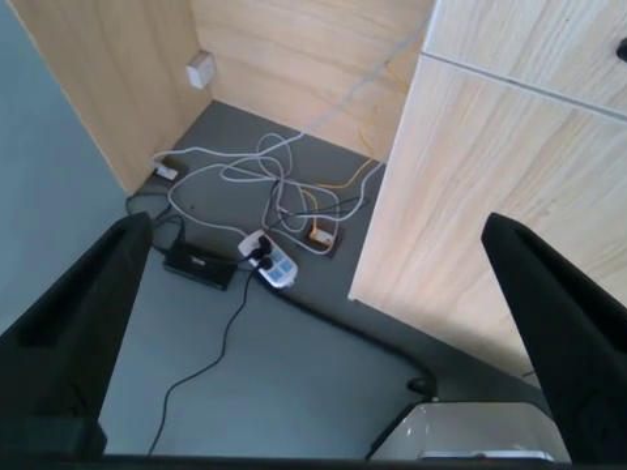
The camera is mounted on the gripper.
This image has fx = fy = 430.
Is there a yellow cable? Yes, there is.
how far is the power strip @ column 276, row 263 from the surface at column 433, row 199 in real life 544 mm.
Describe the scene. Tangled white, yellow and black cables lie on a grey floor beside light wood-grain panels. A white power strip with black plugs sits among them, near a black box. Dark gripper fingers show at the left and right edges.
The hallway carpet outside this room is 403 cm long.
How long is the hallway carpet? The hallway carpet is 403 cm long.
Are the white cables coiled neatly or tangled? The white cables are loosely tangled on the floor.
